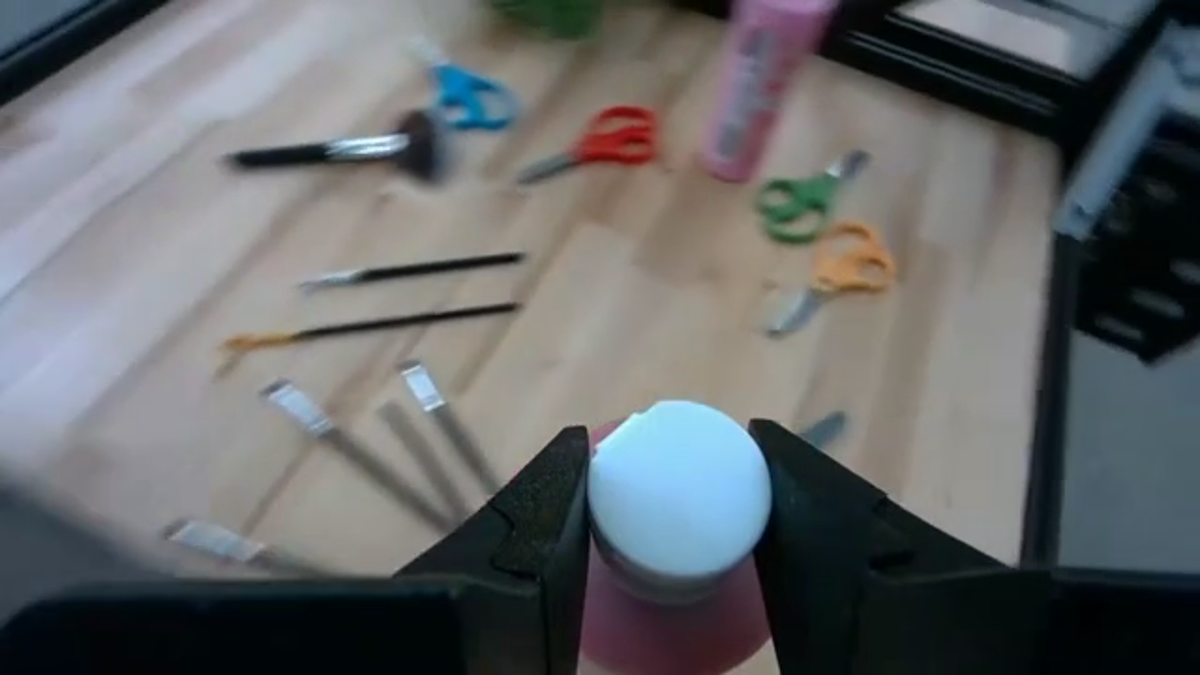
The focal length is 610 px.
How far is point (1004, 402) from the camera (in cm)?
38.3
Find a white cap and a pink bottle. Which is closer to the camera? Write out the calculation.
White cap: at (677, 475), depth: about 8.6 cm
Pink bottle: at (777, 29), depth: about 35.4 cm
Depths: 8.6 < 35.4
Answer: white cap
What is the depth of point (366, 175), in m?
0.429
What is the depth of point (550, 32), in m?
0.527
